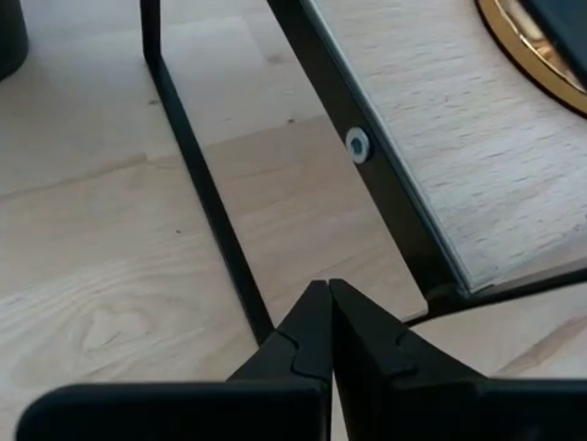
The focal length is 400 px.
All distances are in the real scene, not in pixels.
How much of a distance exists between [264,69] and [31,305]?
0.198 metres

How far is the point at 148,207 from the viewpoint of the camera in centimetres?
21.2

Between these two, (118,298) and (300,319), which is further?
(118,298)

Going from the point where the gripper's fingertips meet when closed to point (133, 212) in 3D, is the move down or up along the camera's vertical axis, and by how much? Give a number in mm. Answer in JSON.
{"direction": "up", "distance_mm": 24}

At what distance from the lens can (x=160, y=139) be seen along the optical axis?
0.229 m

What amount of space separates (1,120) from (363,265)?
0.215 metres

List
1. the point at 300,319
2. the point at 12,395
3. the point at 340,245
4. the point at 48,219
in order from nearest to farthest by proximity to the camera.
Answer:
the point at 300,319, the point at 12,395, the point at 48,219, the point at 340,245

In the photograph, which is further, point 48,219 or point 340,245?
point 340,245

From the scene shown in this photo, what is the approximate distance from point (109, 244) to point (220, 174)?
0.072 metres

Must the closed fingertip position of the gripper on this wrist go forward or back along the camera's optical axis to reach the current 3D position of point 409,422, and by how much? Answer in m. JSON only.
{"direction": "back", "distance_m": 0.058}

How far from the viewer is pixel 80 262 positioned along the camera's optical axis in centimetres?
19.2

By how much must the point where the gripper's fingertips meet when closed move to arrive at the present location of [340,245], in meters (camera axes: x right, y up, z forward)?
(0.020, 0.005, 0.127)

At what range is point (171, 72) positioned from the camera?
24.8 centimetres

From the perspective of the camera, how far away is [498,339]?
24.4 centimetres

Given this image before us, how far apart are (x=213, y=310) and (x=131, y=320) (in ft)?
0.130

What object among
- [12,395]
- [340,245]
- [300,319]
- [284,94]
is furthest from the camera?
[284,94]

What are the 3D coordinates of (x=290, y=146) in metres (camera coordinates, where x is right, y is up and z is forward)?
(-0.002, 0.047, 0.253)

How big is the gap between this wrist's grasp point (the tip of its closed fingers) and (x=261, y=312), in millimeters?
105

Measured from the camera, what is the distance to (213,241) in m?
0.215

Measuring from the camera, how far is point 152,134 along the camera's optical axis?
0.229m

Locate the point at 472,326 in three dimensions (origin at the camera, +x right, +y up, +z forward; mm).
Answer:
(109, -65, 242)

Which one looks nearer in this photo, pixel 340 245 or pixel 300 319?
pixel 300 319

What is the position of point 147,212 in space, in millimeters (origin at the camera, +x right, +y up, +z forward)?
(-79, 4, 211)

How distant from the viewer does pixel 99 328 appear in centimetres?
18.3

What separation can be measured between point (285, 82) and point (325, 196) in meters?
0.087

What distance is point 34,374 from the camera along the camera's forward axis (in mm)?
169

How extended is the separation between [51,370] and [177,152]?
0.127 m
